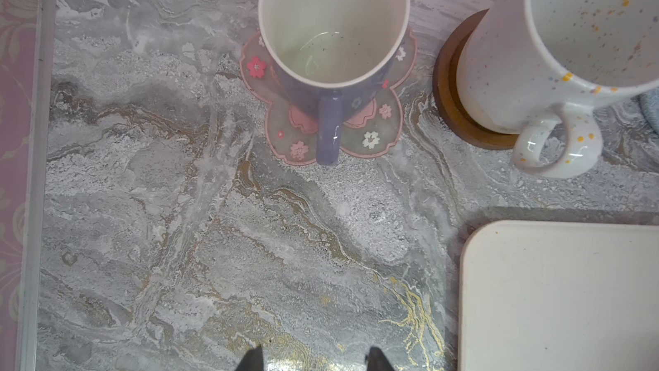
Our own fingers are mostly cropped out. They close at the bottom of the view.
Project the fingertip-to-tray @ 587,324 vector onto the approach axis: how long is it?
about 9.7 cm
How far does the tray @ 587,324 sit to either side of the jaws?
right 22.5 cm
